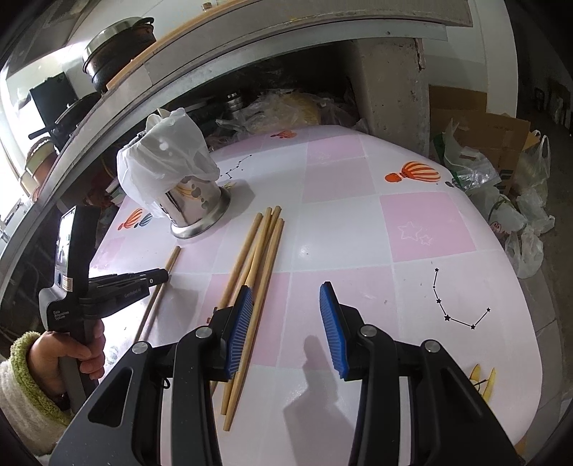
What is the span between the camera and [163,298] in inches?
9.76

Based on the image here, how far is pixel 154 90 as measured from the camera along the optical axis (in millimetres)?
302

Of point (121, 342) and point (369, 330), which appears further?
point (121, 342)

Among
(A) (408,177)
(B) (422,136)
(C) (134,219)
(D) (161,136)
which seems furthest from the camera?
(C) (134,219)

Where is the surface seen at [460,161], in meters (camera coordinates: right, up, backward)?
(0.464, 0.197, -0.415)

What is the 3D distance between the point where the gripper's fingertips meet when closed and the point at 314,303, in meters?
0.070

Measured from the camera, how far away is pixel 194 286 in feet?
0.810

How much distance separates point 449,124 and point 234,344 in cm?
62.9

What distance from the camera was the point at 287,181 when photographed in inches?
12.94

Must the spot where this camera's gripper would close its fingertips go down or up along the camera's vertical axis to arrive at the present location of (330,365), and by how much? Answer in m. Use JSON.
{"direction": "down", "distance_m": 0.063}

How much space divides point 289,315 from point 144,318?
199mm

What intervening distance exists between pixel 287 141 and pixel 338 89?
18.42 inches

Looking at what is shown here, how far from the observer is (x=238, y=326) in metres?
0.089

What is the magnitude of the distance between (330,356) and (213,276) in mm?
160

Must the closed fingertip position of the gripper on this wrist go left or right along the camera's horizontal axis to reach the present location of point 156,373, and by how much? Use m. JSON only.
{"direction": "left", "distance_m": 0.050}

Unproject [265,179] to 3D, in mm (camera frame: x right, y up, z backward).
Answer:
(-30, 93, -352)

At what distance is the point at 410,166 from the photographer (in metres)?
0.273

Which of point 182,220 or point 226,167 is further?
point 226,167

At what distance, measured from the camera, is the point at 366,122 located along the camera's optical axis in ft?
1.431

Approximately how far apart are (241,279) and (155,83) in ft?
1.301

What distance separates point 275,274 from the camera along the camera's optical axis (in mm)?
224

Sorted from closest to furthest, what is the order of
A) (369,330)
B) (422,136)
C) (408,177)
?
1. (369,330)
2. (408,177)
3. (422,136)

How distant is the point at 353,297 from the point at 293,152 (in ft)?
0.966

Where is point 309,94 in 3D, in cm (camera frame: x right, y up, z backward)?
(7.0, 39.4, -51.6)

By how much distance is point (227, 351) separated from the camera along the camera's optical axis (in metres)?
0.073

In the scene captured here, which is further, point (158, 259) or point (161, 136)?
point (158, 259)

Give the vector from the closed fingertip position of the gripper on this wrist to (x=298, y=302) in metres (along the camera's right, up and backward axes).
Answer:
(0.012, -0.023, -0.066)
